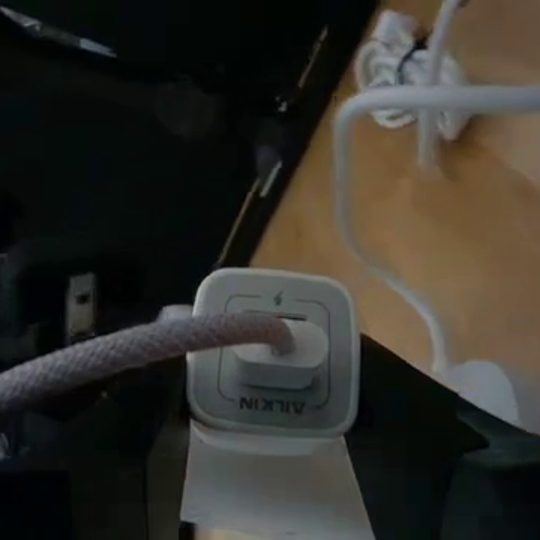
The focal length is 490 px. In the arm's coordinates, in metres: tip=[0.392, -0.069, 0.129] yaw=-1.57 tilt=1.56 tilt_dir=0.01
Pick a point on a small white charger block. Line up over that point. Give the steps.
Small white charger block: pixel (270, 356)
Going straight down, the gripper lands: right of the picture
Error right in the picture: about 0.015 m (measured in the arm's xy plane; from this camera angle, the point appears left of the landing spot)
Error up in the picture: about -0.027 m
Picture right, in the arm's axes = (cos(yaw), sin(yaw)) = (cos(-1.57), sin(-1.57)) = (0.001, -1.000)
Picture up, in the arm's axes = (-sin(yaw), cos(yaw)) = (1.000, 0.001)
Move = error right * picture right + error up * picture up = 0.015 * (0.001, -1.000) + (-0.027) * (1.000, 0.001) = (-0.027, -0.015) m
Goal = tip + move = (0.392, -0.069) + (-0.027, -0.015) = (0.365, -0.084) m
Length of the move = sqrt((-0.027)^2 + (-0.015)^2) = 0.031 m
Lined up already (within 0.02 m)? 0.031 >= 0.02, so no
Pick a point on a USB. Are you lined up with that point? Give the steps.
USB: pixel (57, 369)
Going straight down, the gripper lands: right of the picture
Error right in the picture: about 0.006 m (measured in the arm's xy plane; from this camera angle, the point appears left of the landing spot)
Error up in the picture: about -0.037 m
Picture right, in the arm's axes = (cos(yaw), sin(yaw)) = (cos(-1.57), sin(-1.57)) = (0.001, -1.000)
Picture up, in the arm's axes = (-sin(yaw), cos(yaw)) = (1.000, 0.001)
Move = error right * picture right + error up * picture up = 0.006 * (0.001, -1.000) + (-0.037) * (1.000, 0.001) = (-0.037, -0.006) m
Goal = tip + move = (0.392, -0.069) + (-0.037, -0.006) = (0.355, -0.075) m
Length of the move = sqrt((-0.037)^2 + (-0.006)^2) = 0.037 m
Lined up (within 0.02 m)? 0.037 >= 0.02, so no
